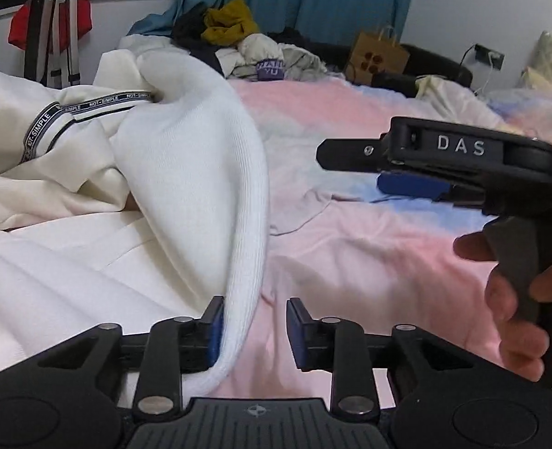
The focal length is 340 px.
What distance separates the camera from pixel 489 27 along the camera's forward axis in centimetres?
134.5

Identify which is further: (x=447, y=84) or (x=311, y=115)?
(x=447, y=84)

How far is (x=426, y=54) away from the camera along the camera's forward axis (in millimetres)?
1621

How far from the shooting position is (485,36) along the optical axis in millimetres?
1392

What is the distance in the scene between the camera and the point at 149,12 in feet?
4.449

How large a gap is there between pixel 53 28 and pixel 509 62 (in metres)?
2.151

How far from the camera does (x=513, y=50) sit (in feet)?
4.121

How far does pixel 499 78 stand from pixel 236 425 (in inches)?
77.07

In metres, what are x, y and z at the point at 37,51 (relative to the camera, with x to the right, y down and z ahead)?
(-0.655, -0.483, 0.684)

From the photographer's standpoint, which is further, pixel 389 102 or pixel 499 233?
pixel 389 102

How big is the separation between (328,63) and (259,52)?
2.475 ft

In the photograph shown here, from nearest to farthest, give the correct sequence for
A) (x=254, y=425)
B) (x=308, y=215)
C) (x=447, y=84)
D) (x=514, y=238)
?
1. (x=254, y=425)
2. (x=514, y=238)
3. (x=308, y=215)
4. (x=447, y=84)

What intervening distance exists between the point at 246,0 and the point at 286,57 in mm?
593

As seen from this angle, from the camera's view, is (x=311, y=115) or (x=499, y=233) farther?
(x=311, y=115)

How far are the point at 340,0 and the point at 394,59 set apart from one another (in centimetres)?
48.2

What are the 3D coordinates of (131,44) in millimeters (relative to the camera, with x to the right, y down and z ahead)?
(-567, -713, 1132)

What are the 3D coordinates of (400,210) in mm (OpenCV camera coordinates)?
(148, -17, 387)

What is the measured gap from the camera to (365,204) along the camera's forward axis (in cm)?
37.5

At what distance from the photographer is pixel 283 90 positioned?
62.3cm

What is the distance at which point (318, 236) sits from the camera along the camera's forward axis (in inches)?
12.29

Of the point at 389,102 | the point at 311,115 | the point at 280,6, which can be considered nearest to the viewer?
the point at 311,115

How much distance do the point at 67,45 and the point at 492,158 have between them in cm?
149.3

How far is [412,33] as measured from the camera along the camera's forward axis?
1.879 m
